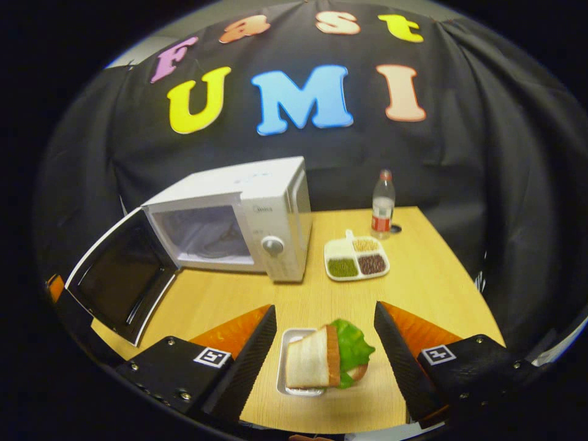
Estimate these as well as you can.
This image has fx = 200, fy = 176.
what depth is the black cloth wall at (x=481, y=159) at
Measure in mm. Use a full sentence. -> The black cloth wall at (x=481, y=159) sits 483 millimeters from the camera.
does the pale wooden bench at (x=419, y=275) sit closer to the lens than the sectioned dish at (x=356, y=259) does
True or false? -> true
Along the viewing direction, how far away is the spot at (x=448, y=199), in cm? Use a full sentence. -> The range from the camera to the spot at (x=448, y=199) is 61.6 centimeters.
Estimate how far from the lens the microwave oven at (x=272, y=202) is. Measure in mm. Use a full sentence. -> From where the picture was taken, the microwave oven at (x=272, y=202) is about 331 millimeters away.
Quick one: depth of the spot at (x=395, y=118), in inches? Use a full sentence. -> Looking through the camera, the spot at (x=395, y=118) is about 21.1 inches away.
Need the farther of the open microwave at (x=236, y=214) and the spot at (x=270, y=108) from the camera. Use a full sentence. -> For the open microwave at (x=236, y=214) versus the spot at (x=270, y=108), the deeper object is the spot at (x=270, y=108).
